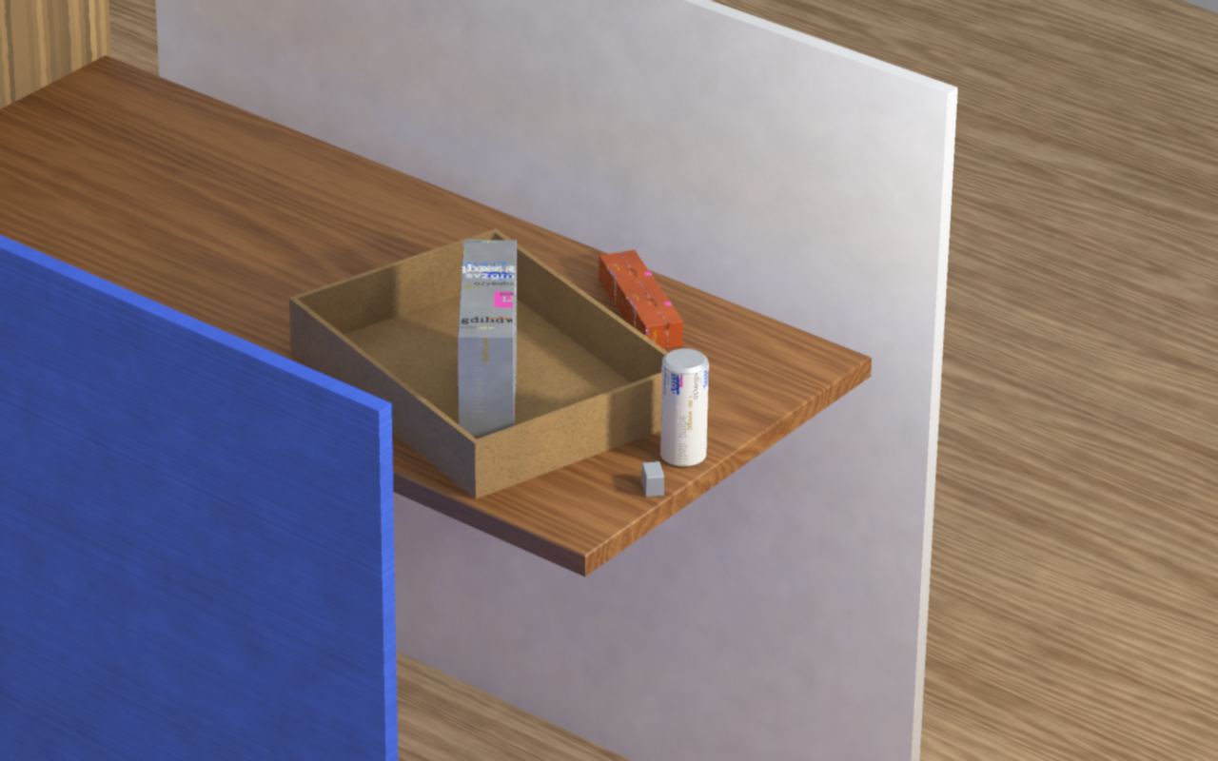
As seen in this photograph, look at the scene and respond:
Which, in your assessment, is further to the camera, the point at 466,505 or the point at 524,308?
the point at 524,308

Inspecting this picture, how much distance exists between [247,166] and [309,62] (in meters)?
0.259

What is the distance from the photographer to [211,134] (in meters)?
5.877

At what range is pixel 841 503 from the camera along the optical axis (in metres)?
5.717

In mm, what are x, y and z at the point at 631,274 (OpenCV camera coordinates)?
(27, -130, 5501)

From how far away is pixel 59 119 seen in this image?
5909 mm

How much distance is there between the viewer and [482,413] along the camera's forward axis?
203.34 inches

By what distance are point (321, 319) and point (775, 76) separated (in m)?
0.644

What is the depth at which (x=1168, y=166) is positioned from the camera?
766.0cm

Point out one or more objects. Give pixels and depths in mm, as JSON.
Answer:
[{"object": "can", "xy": [684, 407], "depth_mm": 5142}, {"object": "box", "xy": [640, 298], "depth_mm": 5451}]

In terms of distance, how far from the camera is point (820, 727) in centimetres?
591.2

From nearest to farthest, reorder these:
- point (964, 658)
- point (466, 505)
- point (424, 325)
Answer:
1. point (466, 505)
2. point (424, 325)
3. point (964, 658)

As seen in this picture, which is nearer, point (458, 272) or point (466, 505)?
point (466, 505)

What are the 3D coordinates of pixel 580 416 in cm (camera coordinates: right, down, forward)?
(-3.2, 4.1, 517.0)

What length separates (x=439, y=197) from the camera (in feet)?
18.822

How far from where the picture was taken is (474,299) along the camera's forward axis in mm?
5185

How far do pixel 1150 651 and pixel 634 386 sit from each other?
1.477 m

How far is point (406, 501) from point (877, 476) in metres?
0.862
